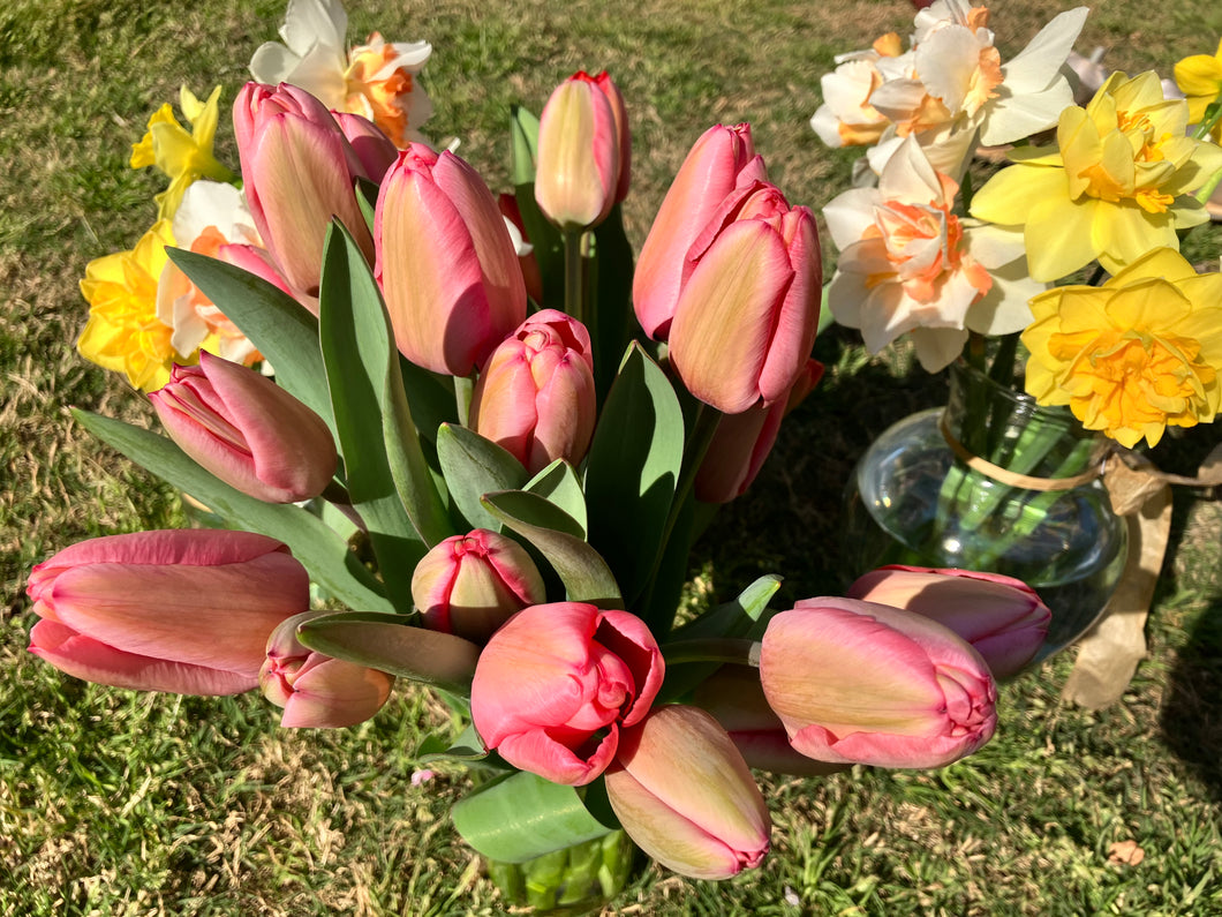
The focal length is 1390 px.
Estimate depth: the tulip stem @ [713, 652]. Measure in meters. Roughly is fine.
0.41
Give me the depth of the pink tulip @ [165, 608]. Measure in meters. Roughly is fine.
0.36
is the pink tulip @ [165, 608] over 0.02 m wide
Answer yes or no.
Yes.
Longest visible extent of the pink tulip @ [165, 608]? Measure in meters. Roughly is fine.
0.07
